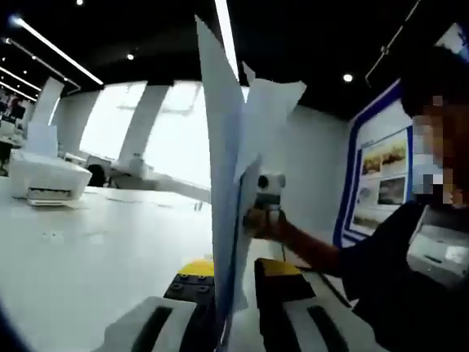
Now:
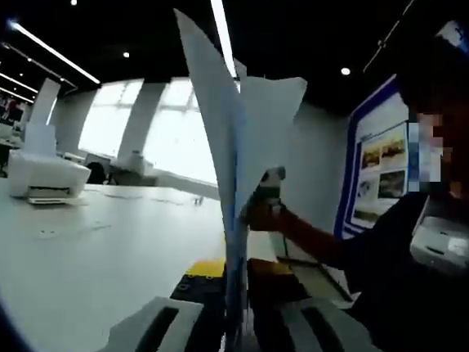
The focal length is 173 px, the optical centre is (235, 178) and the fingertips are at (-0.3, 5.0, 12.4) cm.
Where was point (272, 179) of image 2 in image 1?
[272, 186]
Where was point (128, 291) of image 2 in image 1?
[126, 295]
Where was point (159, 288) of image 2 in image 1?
[157, 292]
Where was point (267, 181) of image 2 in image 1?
[267, 188]
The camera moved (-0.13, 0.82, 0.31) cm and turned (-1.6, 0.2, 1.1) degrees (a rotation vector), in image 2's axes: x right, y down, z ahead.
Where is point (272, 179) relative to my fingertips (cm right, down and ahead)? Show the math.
Same point in image 1: (272, 186)
Lens distortion: small
With the camera's turn undone = (272, 186) rotated by (1.6, -0.2, -1.1) degrees = (271, 180)
Shift in x = 271 - 272 = -1 px, too small to triangulate
Depth by eye: about 34.2 cm
Right of the camera: about 7.5 cm
Down from the camera: about 0.2 cm
From the fingertips = (right, down, depth) - fingertips = (7.5, 0.2, 34.2) - (-0.3, 5.0, 12.4) = (7.8, -4.8, 21.8) cm
Is that point where the fingertips would close? no
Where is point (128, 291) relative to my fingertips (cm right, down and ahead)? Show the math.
Same point in image 1: (126, 295)
Lens distortion: too large to triangulate
Depth by eye: about 21.8 cm
Right of the camera: about -19.4 cm
Down from the camera: about 20.5 cm
From the fingertips = (right, down, depth) - fingertips = (-19.4, 20.5, 21.8) - (-0.3, 5.0, 12.4) = (-19.1, 15.5, 9.4) cm
Is that point where the fingertips would close? no
